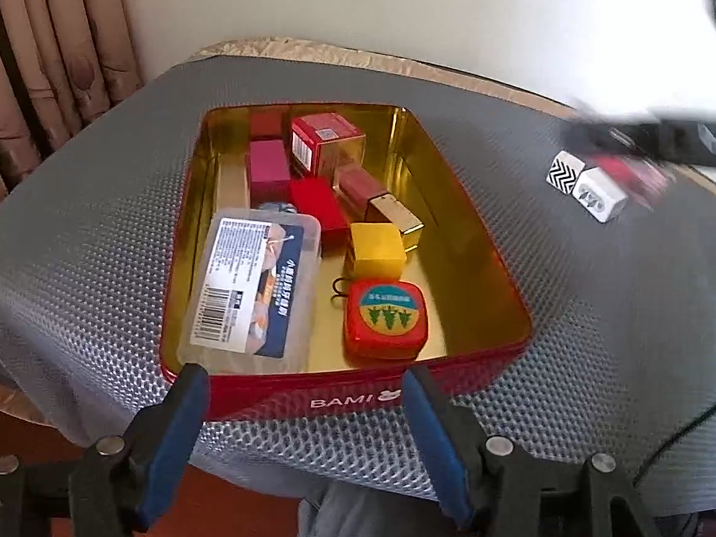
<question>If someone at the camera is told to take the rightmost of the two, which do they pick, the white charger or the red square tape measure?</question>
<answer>the white charger</answer>
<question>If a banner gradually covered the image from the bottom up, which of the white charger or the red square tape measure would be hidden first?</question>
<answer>the red square tape measure</answer>
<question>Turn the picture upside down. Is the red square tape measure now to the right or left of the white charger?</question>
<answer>right</answer>
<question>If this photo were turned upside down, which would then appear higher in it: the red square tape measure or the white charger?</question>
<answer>the red square tape measure</answer>
